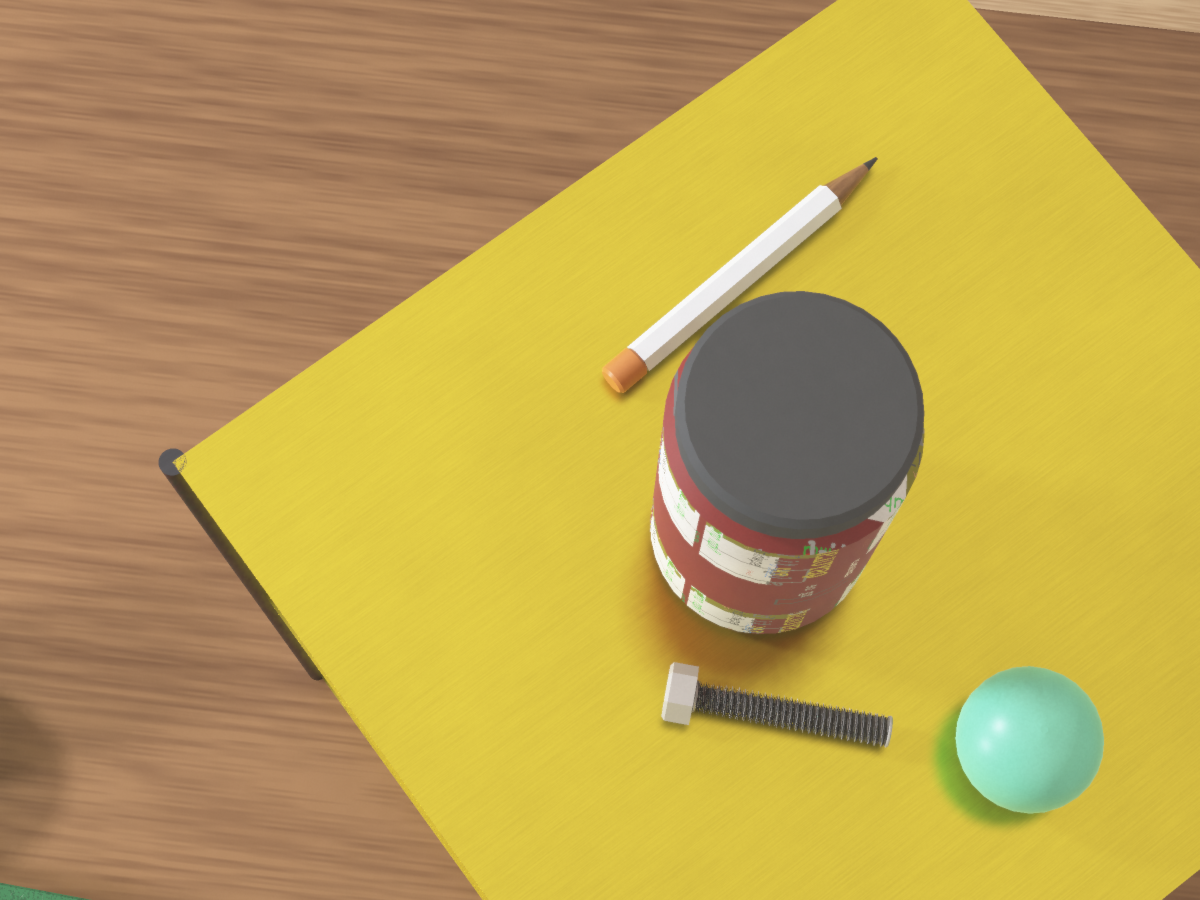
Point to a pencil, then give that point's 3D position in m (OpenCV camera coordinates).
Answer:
[731, 280], at (0.042, -0.054, 0.703)

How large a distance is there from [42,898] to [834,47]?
557mm

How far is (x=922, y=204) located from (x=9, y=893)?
22.08 inches

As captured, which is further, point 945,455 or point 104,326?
point 104,326

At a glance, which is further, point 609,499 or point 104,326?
point 104,326

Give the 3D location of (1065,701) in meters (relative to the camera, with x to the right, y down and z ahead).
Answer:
(0.134, 0.072, 0.638)

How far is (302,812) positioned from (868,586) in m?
0.456

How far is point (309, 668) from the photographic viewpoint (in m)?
1.045

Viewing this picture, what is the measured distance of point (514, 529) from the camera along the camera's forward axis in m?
0.691

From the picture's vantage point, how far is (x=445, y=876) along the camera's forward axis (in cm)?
105.5

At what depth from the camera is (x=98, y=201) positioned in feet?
3.747

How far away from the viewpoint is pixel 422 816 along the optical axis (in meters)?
1.053

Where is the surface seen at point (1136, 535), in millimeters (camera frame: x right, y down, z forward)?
(167, 27, 692)

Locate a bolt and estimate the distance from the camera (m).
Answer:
[771, 710], 0.664 m

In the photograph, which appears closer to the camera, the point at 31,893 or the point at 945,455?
the point at 945,455

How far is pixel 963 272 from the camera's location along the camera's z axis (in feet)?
2.344

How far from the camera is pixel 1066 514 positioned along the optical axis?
0.694 meters

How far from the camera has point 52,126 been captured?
45.38 inches

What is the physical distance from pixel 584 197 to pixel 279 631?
0.313m
